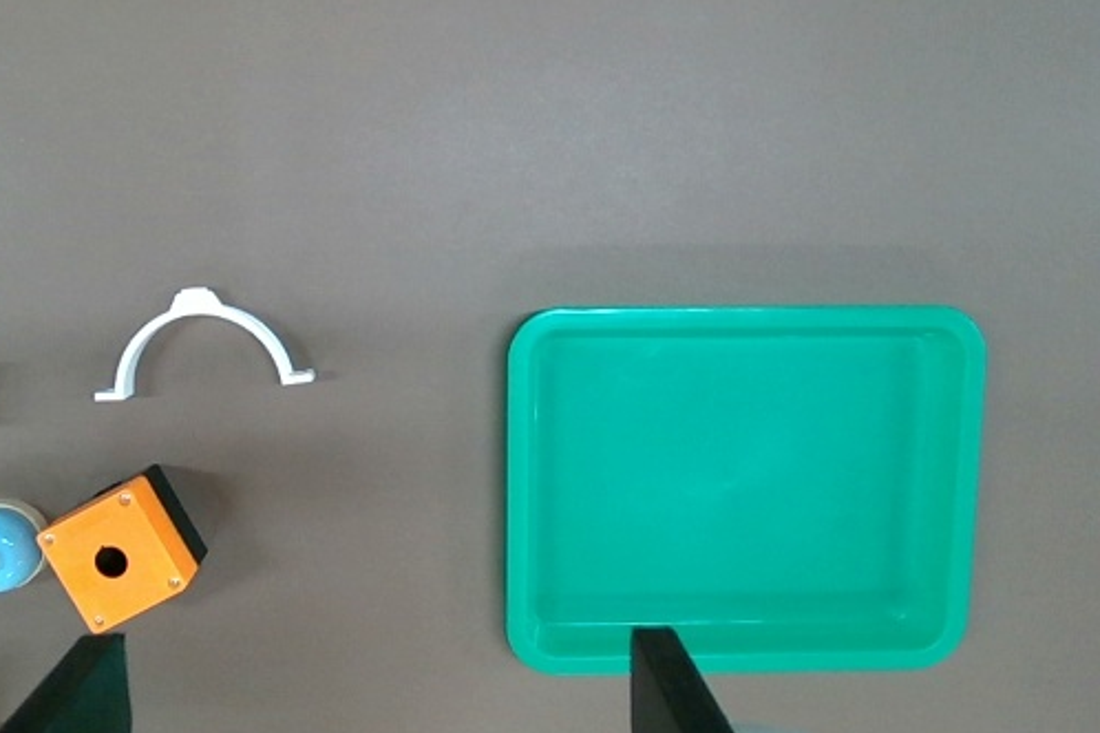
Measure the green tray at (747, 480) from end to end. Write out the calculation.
Actual size: about 32.5 cm
Edges: (509, 490), (975, 490)
Apparent size = 975 - 509 = 466 px
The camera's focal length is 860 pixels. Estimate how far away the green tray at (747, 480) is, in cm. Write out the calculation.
Distance from the camera = focal length * actual size / apparent size = 860 * 32.5 / 466 = 60.0 cm
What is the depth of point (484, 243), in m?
0.60
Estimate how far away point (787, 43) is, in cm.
58.6
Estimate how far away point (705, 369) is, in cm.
61.1
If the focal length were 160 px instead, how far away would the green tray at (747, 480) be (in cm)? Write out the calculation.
Distance from the camera = focal length * actual size / apparent size = 160 * 32.5 / 466 = 11.2 cm
